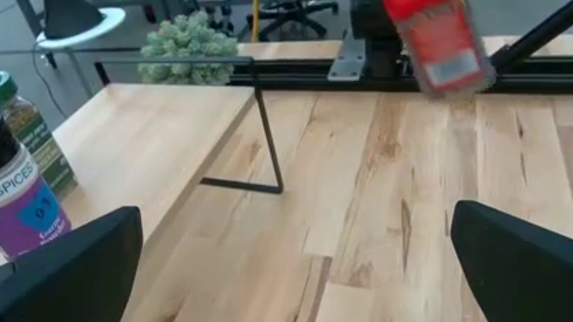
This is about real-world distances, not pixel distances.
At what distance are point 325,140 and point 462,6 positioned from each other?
35.0 cm

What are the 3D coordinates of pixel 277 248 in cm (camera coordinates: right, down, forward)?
(-1.0, 9.3, 47.6)

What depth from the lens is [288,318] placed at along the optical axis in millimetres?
409

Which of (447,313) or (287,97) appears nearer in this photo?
(447,313)

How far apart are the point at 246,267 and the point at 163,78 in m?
0.32

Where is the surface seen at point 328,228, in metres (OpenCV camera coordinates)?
(0.044, 0.073, 0.488)

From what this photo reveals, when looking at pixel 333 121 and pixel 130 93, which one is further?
pixel 333 121

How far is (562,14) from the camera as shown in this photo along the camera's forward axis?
563 mm

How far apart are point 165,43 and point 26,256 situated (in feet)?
2.02

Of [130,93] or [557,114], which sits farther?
[557,114]

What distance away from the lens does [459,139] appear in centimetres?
57.3

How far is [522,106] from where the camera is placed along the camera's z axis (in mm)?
606

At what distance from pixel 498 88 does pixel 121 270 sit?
645mm

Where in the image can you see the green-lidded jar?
(11, 118)

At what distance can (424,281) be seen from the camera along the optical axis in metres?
0.42

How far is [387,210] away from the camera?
49.6 centimetres

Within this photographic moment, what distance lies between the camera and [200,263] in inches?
18.72

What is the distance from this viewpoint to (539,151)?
20.98 inches
